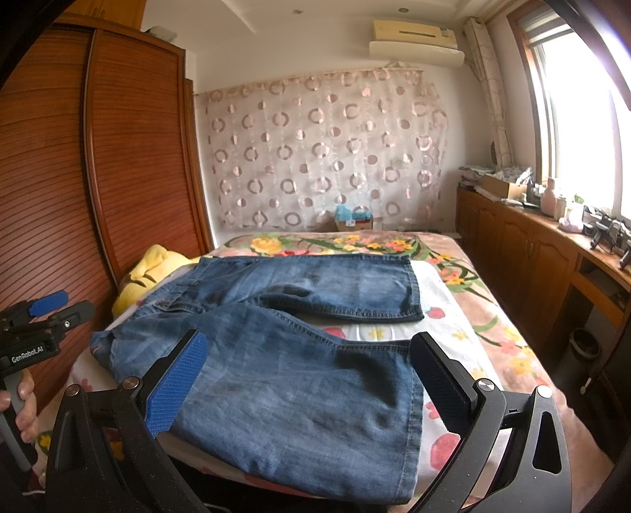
- Is the spot at pixel (510,314) more than 300 centimetres from where the picture was taken? True or false?
- false
- Need the farther of the spot at pixel (213,255) and the spot at pixel (344,457) from the camera.
- the spot at pixel (213,255)
- how far apart the spot at pixel (510,314) and the spot at pixel (283,407)
I need it in centimetres.
- around 158.3 centimetres
- depth from camera for the spot at pixel (283,407)
I need it in centimetres.
- around 22.0 centimetres
